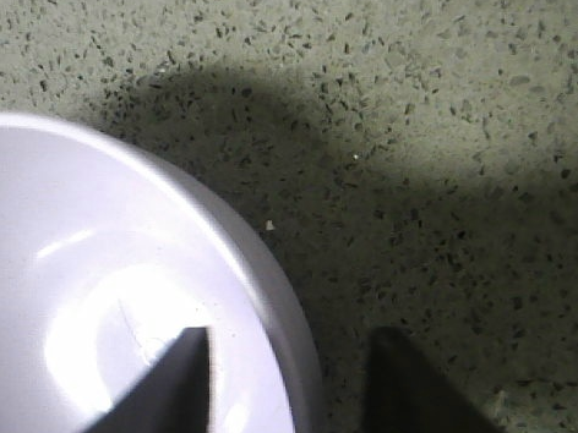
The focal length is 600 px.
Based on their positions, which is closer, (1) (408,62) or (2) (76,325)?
(1) (408,62)

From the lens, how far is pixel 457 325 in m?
0.147

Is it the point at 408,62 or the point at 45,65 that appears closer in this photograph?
the point at 408,62

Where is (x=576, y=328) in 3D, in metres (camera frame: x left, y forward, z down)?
(-0.065, 0.138, 0.025)

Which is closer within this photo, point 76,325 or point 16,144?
point 16,144

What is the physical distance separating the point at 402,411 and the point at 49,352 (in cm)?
11.3

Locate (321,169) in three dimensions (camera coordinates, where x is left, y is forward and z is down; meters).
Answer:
(-0.008, 0.153, -0.012)

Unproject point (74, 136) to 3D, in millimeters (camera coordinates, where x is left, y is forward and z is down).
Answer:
(39, 111, -15)

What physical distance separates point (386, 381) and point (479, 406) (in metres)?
0.057

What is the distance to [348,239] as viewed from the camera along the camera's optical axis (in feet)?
0.500

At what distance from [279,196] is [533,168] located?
0.060 metres

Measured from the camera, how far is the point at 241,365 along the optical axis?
15.1cm

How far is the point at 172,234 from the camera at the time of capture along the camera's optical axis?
0.495 feet

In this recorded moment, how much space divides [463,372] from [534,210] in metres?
0.042

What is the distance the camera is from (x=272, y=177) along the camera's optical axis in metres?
0.156

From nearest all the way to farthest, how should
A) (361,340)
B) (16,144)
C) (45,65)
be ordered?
(16,144), (361,340), (45,65)

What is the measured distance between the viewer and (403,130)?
146 millimetres

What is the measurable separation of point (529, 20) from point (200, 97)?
81mm

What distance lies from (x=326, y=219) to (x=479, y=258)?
0.038 meters

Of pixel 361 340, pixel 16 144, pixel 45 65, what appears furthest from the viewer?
pixel 45 65

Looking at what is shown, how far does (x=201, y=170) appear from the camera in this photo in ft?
0.527

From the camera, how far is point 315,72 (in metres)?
0.150

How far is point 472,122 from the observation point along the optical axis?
141mm
